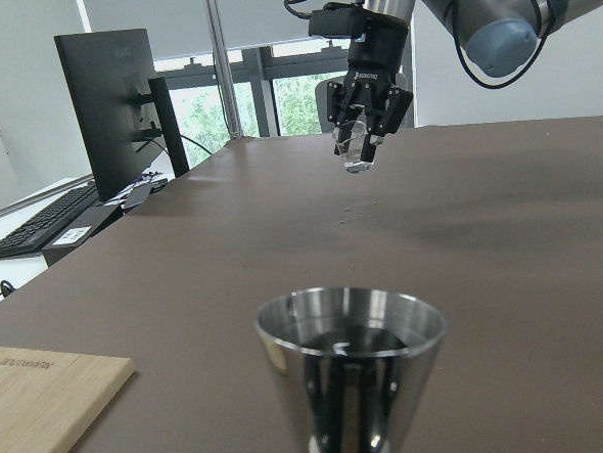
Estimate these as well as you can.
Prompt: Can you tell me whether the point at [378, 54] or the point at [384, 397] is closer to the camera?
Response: The point at [384, 397].

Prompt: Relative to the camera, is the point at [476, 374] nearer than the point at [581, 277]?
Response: Yes.

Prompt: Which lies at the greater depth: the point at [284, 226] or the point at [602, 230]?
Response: The point at [284, 226].

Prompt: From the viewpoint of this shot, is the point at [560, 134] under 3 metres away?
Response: Yes.

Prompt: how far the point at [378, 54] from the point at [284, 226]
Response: 0.31 metres.

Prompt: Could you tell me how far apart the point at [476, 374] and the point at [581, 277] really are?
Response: 0.22 metres.

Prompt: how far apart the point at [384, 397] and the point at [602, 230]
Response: 0.68 metres.

